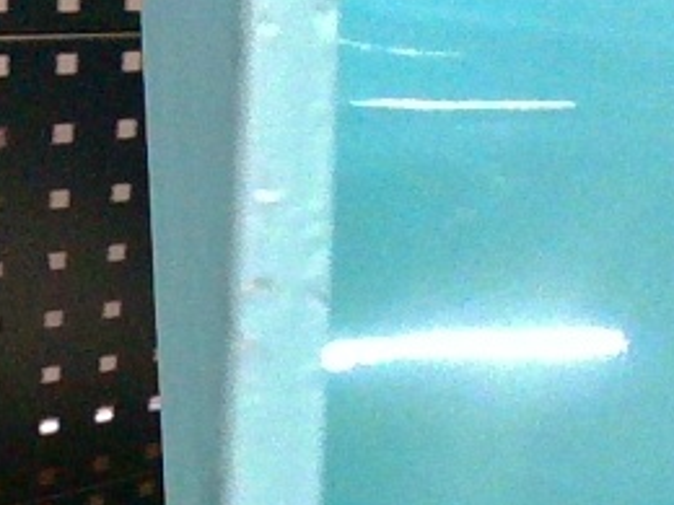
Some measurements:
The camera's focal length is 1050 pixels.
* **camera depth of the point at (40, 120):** 534 mm
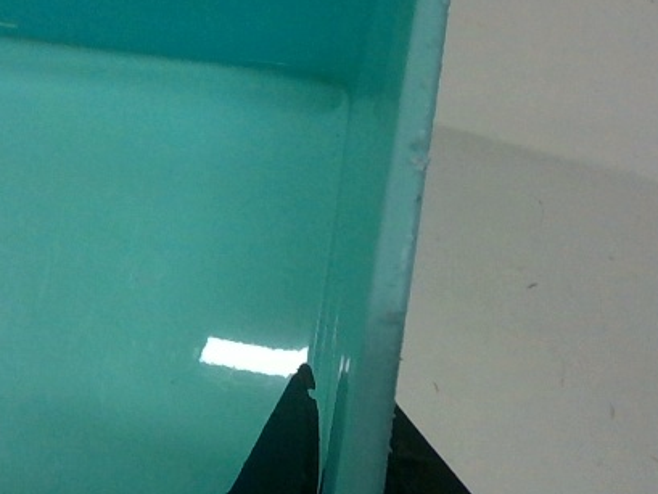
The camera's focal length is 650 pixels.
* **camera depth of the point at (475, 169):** 193 mm
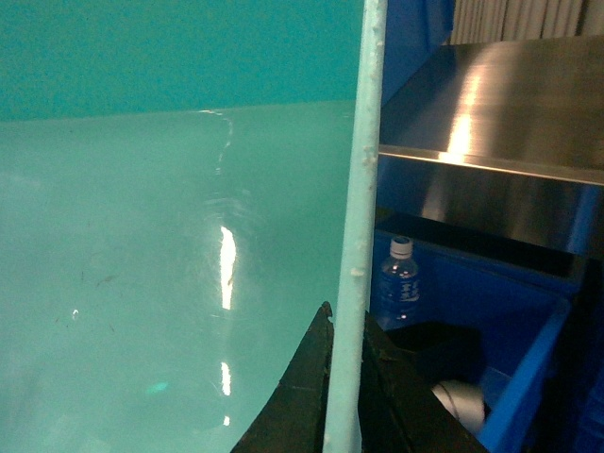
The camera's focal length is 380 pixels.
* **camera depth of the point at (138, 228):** 184 mm
